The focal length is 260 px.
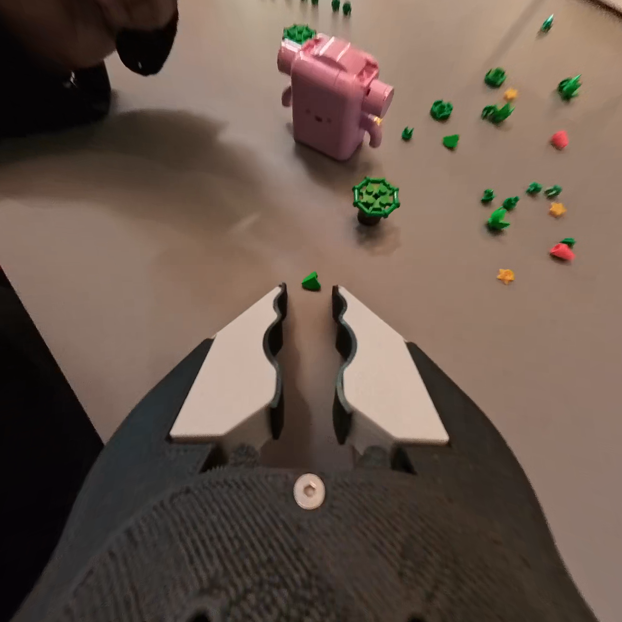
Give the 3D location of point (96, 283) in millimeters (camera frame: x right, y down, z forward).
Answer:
(-130, -17, 159)

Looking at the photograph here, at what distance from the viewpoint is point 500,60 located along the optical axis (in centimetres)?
22.5

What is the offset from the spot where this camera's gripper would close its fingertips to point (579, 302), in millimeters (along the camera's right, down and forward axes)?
(166, 9, 9)

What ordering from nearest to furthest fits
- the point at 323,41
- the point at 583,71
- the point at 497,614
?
the point at 497,614 → the point at 323,41 → the point at 583,71

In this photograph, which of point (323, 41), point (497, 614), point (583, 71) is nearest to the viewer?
point (497, 614)

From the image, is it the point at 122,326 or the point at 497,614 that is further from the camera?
the point at 122,326

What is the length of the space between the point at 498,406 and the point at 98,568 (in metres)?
0.170

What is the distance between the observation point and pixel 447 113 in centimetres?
19.9

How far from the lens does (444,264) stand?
0.550 ft

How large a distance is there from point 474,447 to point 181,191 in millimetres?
208

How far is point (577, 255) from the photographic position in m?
0.171

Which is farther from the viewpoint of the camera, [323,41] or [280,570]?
[323,41]

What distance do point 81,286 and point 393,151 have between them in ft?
0.747

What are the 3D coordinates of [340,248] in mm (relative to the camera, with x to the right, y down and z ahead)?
(19, -41, 169)

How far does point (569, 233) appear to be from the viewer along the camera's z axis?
17.6 cm

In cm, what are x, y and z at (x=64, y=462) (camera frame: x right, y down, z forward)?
(-12.1, 7.5, 12.9)

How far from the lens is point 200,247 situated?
16.7 centimetres

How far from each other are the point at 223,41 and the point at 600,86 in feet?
1.047

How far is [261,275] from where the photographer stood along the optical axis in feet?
0.534

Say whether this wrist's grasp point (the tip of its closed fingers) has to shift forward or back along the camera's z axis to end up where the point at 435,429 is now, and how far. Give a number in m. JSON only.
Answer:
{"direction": "back", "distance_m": 0.088}

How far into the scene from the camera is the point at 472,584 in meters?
0.040

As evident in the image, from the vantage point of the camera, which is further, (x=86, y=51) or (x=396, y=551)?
(x=86, y=51)

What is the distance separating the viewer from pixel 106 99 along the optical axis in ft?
0.644

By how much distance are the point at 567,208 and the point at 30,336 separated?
351mm

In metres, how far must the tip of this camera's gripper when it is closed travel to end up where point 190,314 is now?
0.073

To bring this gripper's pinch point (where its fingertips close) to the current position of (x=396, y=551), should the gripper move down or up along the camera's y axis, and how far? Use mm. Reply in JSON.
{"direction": "down", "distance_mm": 54}

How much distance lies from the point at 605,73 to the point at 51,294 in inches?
17.87
